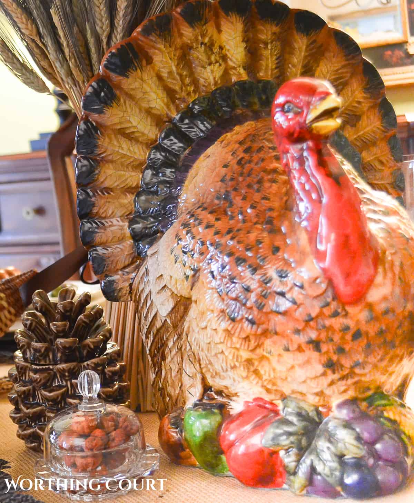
Depth reading at the brown ceramic pinecone seen at (61,362), in m? Format: JSON
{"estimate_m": 0.82}

How far does the glass saucer base lie from the point of view of this shot, in m? Format: JSON
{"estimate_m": 0.73}

How far is the glass covered dish from me, looking through this camera, in m? Format: JSON
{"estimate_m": 0.73}

